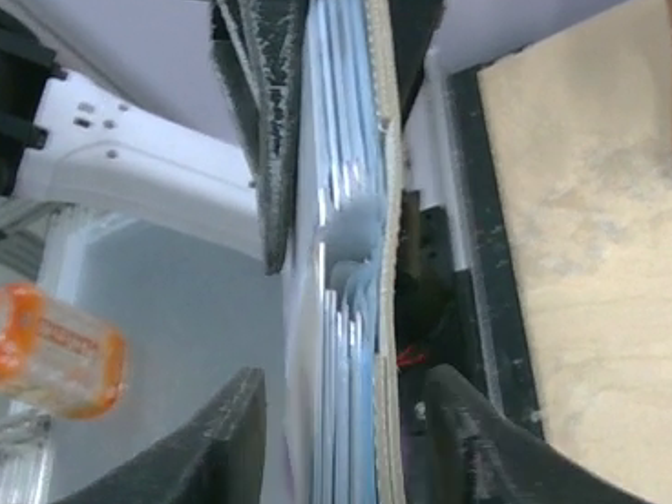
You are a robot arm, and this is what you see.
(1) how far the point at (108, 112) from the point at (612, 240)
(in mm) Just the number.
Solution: 364
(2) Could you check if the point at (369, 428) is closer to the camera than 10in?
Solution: Yes.
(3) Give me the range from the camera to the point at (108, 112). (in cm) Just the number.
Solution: 42
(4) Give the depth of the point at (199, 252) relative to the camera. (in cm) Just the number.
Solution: 80
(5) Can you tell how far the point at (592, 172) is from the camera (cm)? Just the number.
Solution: 57
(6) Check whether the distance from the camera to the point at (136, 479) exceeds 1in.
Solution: Yes.
